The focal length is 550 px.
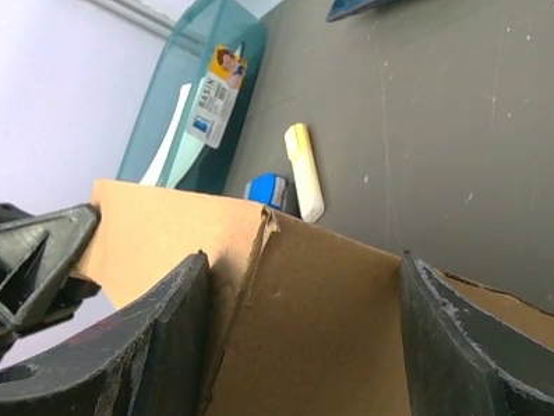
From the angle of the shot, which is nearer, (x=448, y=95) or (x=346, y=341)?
(x=346, y=341)

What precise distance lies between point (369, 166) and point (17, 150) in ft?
1.989

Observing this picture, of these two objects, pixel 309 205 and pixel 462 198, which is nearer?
pixel 462 198

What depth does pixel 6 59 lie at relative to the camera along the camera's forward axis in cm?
82.9

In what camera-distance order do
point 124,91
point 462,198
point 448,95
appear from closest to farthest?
point 462,198
point 448,95
point 124,91

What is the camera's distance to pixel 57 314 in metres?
0.365

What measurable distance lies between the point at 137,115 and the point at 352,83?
0.516 metres

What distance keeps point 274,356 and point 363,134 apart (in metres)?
0.341

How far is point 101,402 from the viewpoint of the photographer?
70 mm

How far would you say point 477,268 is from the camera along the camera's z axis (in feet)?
0.979

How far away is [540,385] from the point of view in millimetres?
67

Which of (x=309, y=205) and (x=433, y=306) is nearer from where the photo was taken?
(x=433, y=306)

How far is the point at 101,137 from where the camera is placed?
2.907 feet

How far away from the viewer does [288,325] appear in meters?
0.131

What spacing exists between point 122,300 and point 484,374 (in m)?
0.177

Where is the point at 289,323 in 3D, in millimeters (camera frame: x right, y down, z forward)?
(3, 27, 132)

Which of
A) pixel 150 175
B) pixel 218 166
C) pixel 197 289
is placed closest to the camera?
pixel 197 289

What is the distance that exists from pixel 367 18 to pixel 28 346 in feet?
2.114

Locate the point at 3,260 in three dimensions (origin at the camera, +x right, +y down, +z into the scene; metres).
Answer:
(-0.164, 0.031, 0.344)

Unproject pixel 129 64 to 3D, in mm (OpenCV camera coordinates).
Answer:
(-242, -236, 916)

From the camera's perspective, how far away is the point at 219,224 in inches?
6.02

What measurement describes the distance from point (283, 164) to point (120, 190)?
286mm

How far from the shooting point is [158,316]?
10.2 centimetres
